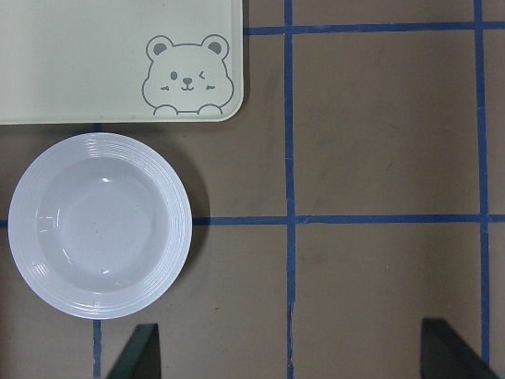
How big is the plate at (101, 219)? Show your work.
Real size ≈ 22.1 cm
Opposite edges: (100, 133), (100, 318)
Apparent size = 318 − 133 = 185 px
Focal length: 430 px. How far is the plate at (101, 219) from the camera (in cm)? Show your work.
Depth = focal length × real size / apparent size = 430 × 22.1 / 185 = 51.4 cm
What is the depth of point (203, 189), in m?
0.538
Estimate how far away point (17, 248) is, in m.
0.510
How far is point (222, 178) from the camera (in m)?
0.537
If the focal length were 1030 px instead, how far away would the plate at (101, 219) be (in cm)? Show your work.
Depth = focal length × real size / apparent size = 1030 × 22.1 / 185 = 123.0 cm
